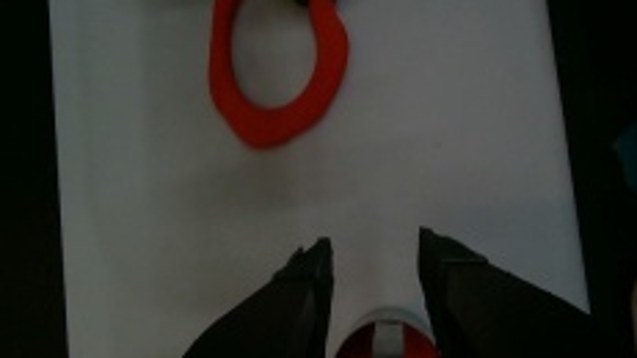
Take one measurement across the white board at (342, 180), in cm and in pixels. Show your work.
Real size ≈ 24.7 cm
Opposite edges: (63, 196), (567, 168)
Size in pixels = √((567 - 63)² + (196 - 168)²) = 505 px
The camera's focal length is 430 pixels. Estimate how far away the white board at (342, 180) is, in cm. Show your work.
Depth = focal length × real size / size in pixels = 430 × 24.7 / 505 = 21.0 cm
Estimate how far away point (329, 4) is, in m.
0.204
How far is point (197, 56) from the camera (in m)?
0.216
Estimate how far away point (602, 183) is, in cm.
18.9
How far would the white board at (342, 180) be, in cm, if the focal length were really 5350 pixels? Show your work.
Depth = focal length × real size / size in pixels = 5350 × 24.7 / 505 = 261.7 cm
